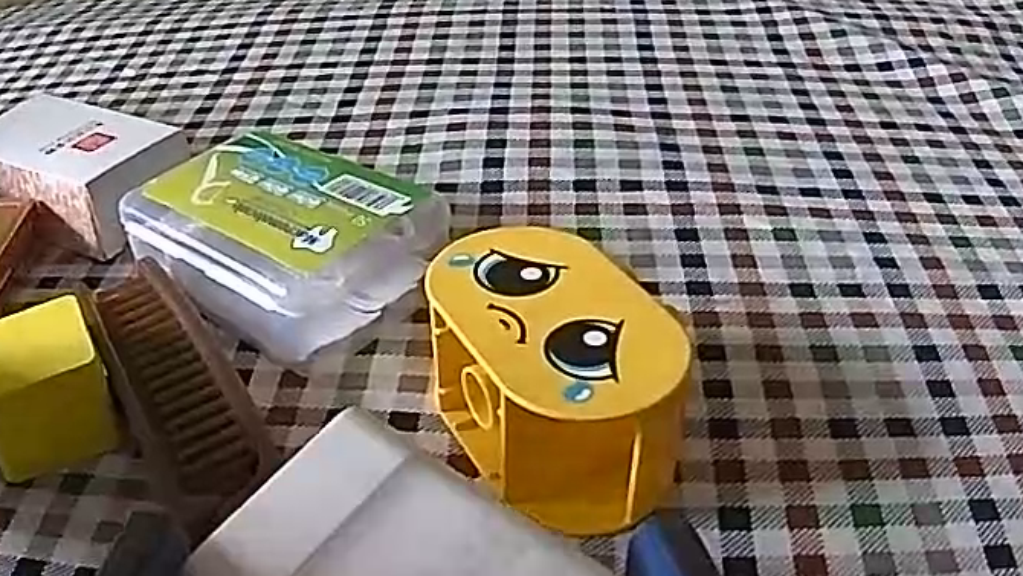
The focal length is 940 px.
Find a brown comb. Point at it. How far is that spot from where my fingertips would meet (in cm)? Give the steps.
Where the fingertips would meet: pixel (411, 547), depth: about 12.9 cm
Brown comb: pixel (202, 439), depth: about 17.9 cm
Forward = object depth - fingertip depth = 17.9 - 12.9 = 5.0 cm
Right of the fingertips: about -4.0 cm
Down from the fingertips: about -0.7 cm
Straight-line distance = sqrt(forward^2 + right^2 + down^2) = sqrt(5.0^2 + (-4.0)^2 + (-0.7)^2) = 6.4 cm
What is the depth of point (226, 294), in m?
0.213
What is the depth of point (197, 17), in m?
0.419
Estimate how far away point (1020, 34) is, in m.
0.336
